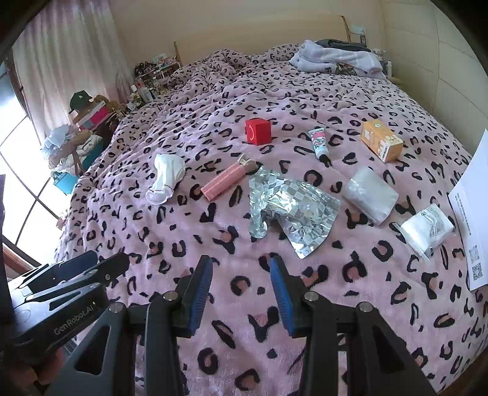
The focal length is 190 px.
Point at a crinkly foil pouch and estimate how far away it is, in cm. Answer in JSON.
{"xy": [290, 207], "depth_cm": 23.7}
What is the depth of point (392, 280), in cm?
17.0
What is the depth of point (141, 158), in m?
0.492
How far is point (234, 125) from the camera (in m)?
0.454
